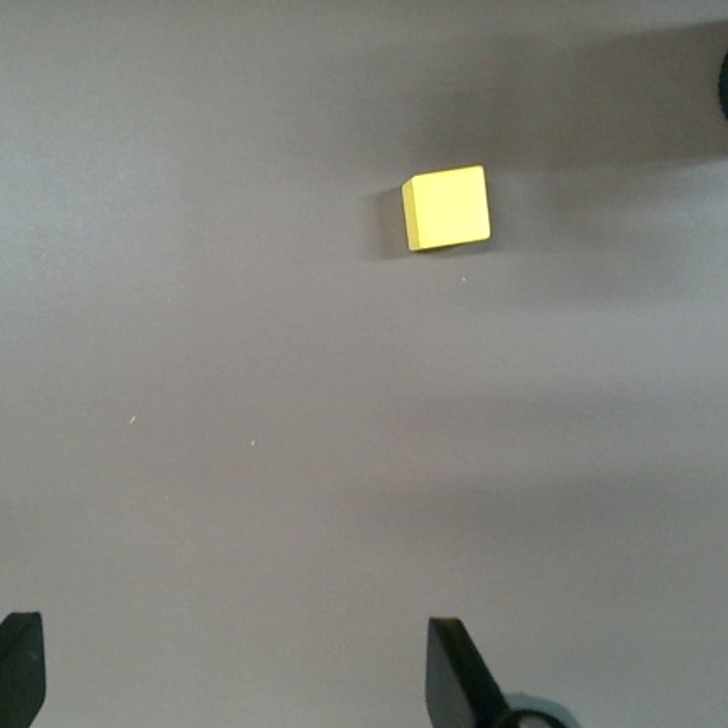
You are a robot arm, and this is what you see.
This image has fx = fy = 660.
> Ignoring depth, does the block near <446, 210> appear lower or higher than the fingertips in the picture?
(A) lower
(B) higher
B
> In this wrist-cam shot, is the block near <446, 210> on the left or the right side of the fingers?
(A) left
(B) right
B
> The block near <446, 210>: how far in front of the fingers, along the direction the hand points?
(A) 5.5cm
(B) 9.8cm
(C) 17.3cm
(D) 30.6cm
D
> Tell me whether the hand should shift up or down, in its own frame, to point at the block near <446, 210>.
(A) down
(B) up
B
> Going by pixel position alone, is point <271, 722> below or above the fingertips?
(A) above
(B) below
B
